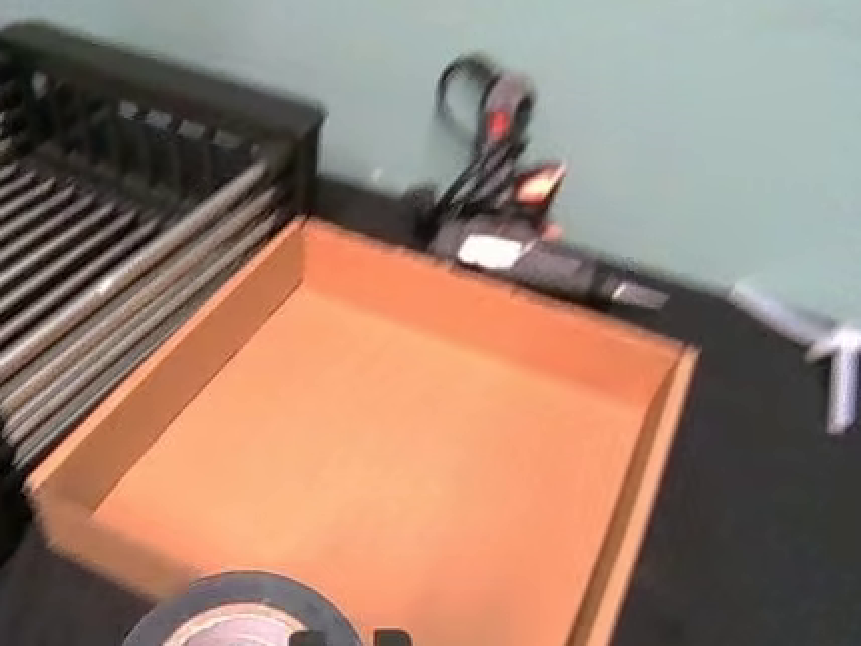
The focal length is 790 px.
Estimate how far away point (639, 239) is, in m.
0.442
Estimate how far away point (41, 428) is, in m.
0.303
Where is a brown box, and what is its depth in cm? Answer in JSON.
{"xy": [404, 432], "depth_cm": 35.7}
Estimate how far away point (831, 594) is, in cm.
30.5
